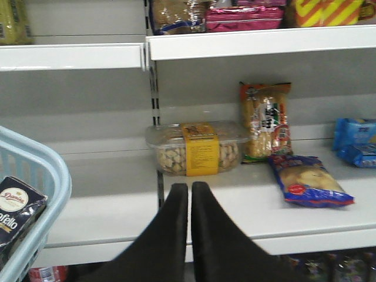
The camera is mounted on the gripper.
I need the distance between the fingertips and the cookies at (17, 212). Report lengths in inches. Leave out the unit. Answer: 7.8
